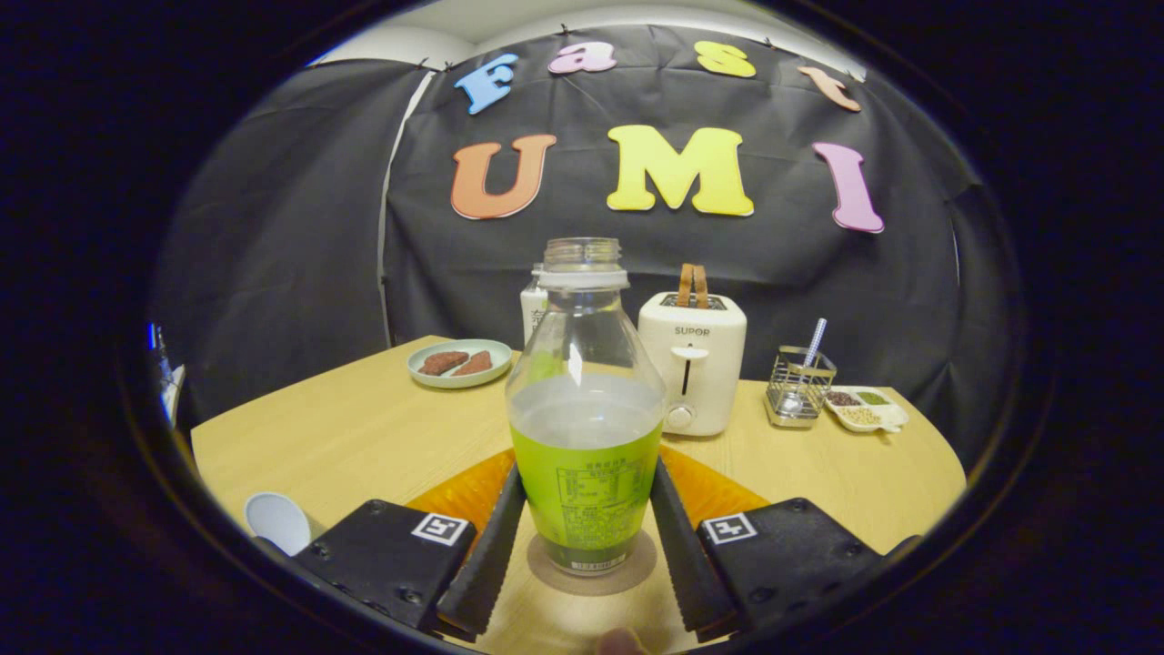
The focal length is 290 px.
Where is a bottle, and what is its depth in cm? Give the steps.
Location: (584, 387)
Endpoints: (507, 406), (663, 406)
Apparent span = 663 - 507 = 156 px
Actual span: about 6.1 cm
Distance = focal length * actual span / apparent span = 290 * 6.1 / 156 = 11.3 cm
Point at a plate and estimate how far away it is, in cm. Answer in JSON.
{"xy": [446, 380], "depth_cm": 45.0}
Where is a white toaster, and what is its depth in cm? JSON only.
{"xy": [693, 337], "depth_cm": 31.2}
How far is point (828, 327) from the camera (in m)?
0.488
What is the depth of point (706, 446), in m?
0.326
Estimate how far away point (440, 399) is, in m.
0.425
